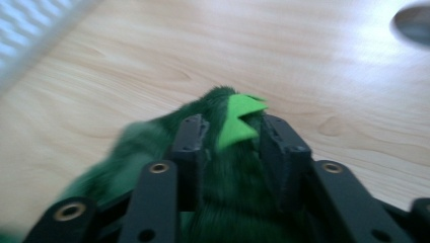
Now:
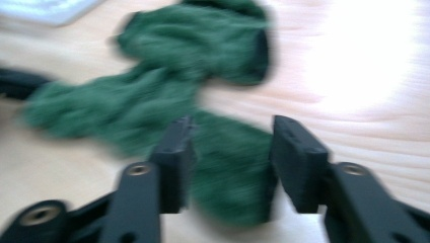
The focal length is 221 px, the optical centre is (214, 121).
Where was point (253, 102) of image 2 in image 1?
out of view
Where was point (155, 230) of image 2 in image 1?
on the gripper
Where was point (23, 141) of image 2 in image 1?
out of view
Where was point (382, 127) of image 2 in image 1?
out of view
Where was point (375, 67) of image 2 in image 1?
out of view
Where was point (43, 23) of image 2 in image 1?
out of view
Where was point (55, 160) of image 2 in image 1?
out of view
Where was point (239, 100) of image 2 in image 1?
out of view
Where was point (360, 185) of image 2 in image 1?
on the gripper
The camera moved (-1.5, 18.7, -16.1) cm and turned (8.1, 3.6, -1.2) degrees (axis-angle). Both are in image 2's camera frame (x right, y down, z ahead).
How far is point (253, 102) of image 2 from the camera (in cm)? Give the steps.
Same point in image 1: out of view, so can't triangulate
Depth by eye ~ 19.1 cm
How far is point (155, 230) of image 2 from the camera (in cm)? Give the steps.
Same point in image 1: it moves with the camera, so can't triangulate
Depth by eye ~ 4.7 cm
